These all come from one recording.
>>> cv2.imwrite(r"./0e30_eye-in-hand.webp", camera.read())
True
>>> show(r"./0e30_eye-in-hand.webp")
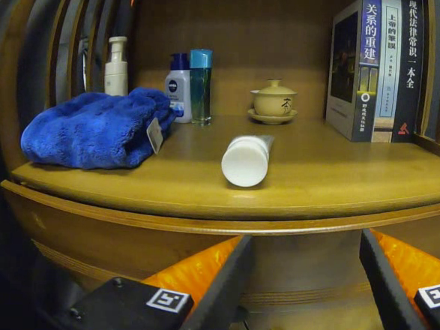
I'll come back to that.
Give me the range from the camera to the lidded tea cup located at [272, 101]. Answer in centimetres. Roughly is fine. 39 cm
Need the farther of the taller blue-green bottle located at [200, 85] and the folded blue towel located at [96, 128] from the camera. the taller blue-green bottle
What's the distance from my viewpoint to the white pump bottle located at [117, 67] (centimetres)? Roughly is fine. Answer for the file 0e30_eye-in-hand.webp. 39 cm
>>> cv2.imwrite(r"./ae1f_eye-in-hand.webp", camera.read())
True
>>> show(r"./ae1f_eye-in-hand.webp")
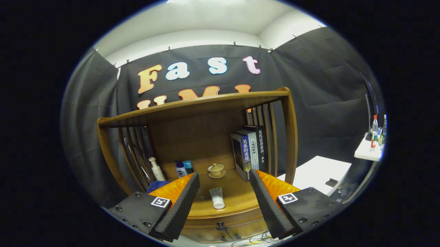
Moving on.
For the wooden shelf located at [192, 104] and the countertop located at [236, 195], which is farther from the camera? the countertop
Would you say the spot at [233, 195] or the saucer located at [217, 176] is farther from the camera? the saucer located at [217, 176]
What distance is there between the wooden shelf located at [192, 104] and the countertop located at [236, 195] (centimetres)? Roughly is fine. 40 cm
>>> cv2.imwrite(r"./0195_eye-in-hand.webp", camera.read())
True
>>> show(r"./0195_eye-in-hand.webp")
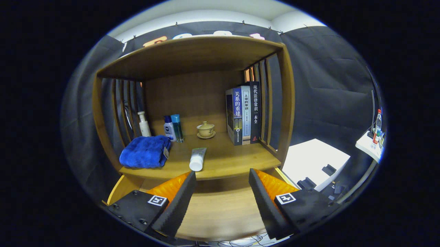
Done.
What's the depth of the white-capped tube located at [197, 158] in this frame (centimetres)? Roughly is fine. 30 cm
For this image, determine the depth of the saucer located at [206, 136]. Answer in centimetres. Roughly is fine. 52 cm
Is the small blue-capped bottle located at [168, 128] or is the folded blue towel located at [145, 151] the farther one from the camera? the small blue-capped bottle
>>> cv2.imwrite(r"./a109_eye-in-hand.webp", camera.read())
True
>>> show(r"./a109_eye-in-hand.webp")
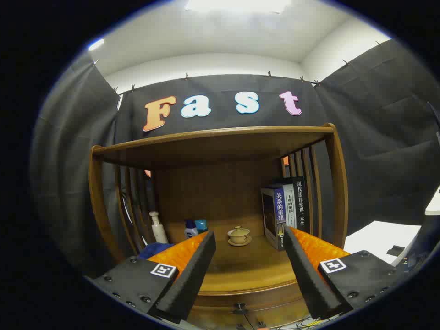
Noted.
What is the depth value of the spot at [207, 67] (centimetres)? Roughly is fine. 132 cm
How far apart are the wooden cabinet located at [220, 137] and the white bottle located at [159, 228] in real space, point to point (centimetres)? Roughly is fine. 44 cm
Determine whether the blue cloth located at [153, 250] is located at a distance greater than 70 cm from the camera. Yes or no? no
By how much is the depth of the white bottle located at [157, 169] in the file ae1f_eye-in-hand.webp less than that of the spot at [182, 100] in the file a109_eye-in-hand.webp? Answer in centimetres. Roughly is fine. 66 cm
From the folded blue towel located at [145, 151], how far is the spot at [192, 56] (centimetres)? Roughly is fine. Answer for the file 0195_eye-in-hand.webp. 37 cm
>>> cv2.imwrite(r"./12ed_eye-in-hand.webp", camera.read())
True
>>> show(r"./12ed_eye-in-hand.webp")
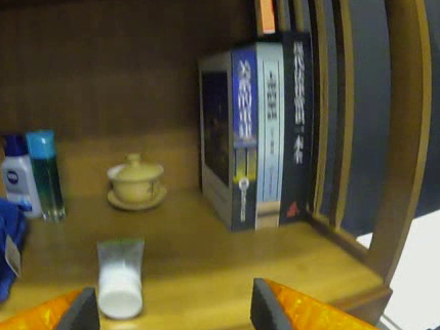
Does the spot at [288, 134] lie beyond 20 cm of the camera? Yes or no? yes
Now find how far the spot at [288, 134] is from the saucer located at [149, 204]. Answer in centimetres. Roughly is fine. 23 cm
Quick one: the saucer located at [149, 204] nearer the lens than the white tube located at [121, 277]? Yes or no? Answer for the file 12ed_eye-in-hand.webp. no
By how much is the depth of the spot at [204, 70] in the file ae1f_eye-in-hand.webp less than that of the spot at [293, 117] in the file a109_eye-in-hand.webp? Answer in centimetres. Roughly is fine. 22 cm
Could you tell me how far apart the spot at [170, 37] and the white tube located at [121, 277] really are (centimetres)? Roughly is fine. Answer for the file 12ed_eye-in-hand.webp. 42 cm
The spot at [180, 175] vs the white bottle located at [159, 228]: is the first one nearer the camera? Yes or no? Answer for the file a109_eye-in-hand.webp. no
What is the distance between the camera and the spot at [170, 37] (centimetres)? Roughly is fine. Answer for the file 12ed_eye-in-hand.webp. 50 cm
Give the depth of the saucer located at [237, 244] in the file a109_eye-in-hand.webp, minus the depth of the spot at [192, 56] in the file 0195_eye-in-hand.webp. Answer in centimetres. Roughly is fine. 23 cm
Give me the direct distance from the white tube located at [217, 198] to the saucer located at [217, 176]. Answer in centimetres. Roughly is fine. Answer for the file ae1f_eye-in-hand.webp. 20 cm
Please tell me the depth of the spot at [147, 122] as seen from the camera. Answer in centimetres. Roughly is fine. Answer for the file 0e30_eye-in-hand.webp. 29 cm
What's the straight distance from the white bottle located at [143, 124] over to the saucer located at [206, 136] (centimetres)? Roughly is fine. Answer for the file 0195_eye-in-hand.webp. 31 cm
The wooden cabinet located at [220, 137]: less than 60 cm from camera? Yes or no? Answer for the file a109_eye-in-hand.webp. yes
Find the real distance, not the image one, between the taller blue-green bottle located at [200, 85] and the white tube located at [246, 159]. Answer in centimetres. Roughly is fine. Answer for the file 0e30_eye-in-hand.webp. 26 cm
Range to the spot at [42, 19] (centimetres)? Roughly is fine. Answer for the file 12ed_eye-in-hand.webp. 43 cm
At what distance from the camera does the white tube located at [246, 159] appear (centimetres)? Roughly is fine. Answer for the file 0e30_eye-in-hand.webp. 19 cm
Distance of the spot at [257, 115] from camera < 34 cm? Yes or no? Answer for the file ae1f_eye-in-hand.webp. no
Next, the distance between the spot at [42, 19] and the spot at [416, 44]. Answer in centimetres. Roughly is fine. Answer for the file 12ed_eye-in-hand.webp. 51 cm
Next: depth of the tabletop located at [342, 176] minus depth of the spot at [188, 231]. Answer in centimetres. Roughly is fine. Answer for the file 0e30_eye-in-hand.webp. 6 cm
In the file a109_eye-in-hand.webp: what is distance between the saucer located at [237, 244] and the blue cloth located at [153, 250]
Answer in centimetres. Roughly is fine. 32 cm
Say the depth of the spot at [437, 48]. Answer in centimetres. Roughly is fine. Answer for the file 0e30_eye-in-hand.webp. 20 cm
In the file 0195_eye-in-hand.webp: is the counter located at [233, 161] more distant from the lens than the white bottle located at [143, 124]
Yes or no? no
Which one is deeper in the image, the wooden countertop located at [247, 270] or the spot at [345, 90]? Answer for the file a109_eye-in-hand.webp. the spot at [345, 90]
